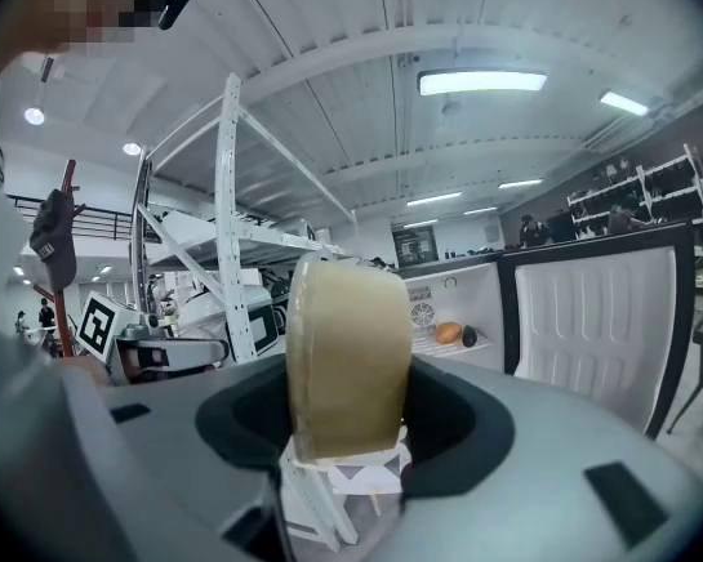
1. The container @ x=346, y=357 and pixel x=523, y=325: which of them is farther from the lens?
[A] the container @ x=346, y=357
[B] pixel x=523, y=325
[B] pixel x=523, y=325
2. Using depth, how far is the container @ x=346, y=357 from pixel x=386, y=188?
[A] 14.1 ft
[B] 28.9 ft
[A] 14.1 ft
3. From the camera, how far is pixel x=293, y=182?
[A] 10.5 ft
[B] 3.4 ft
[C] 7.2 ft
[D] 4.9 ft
[B] 3.4 ft
